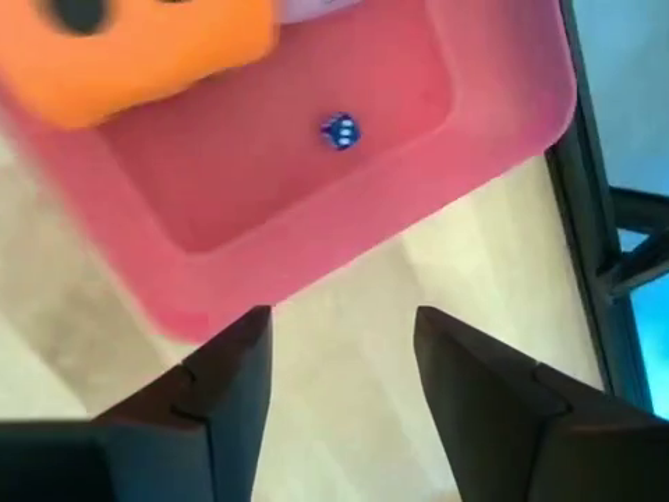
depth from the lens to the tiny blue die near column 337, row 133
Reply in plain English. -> The tiny blue die near column 337, row 133 lies at roughly 22.2 cm from the camera.
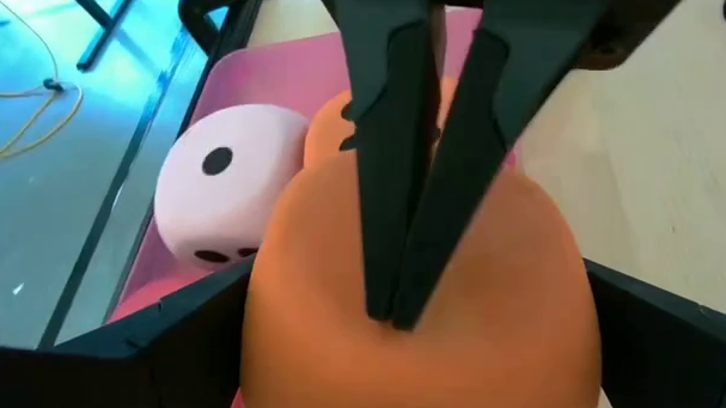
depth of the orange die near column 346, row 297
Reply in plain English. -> The orange die near column 346, row 297 lies at roughly 7.7 cm from the camera.
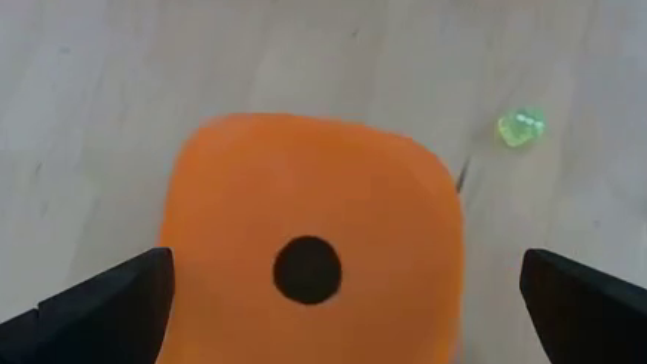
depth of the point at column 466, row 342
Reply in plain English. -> The point at column 466, row 342 lies at roughly 20.6 cm from the camera.
